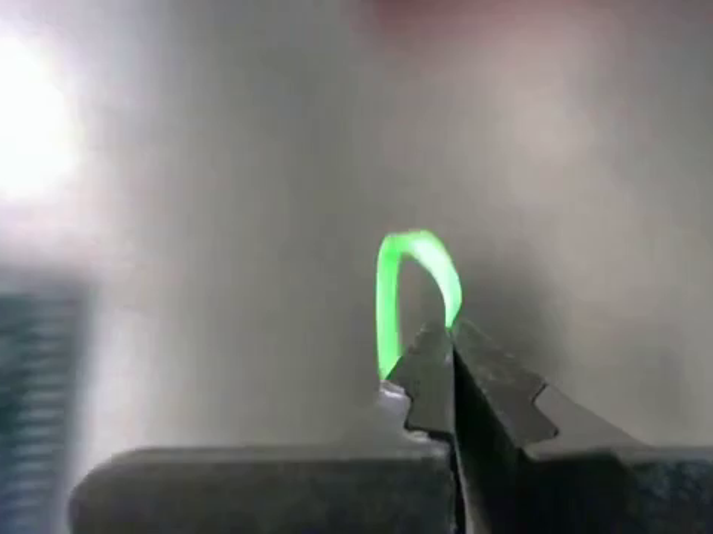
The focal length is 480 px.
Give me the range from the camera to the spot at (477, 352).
8.6 centimetres.

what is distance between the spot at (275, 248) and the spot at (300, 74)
6.9 centimetres.

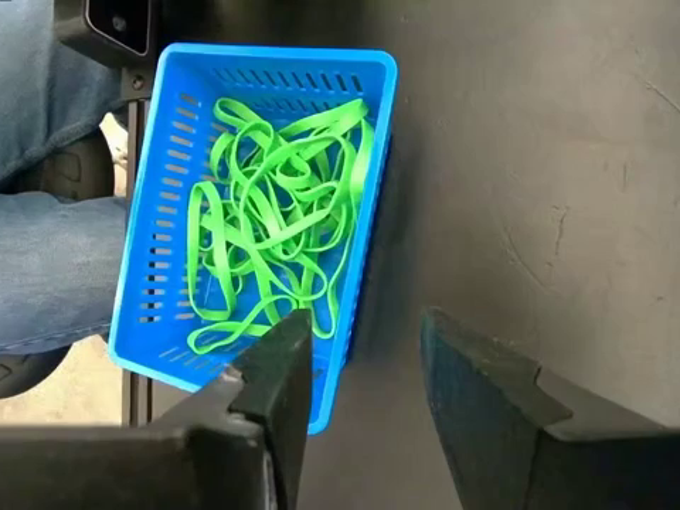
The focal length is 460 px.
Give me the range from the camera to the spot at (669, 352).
19.8 centimetres.

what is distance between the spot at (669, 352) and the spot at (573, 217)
6.7 centimetres.

